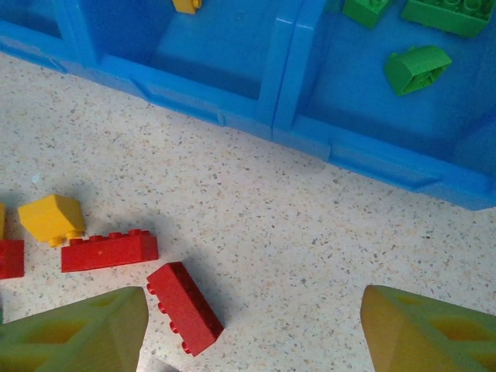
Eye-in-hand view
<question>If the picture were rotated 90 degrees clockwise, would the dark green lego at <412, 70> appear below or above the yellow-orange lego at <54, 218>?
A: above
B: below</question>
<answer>B</answer>
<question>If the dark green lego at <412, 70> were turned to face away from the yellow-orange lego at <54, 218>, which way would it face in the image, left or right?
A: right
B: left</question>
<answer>A</answer>
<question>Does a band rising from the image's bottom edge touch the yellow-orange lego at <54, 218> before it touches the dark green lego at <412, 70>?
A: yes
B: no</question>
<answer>A</answer>
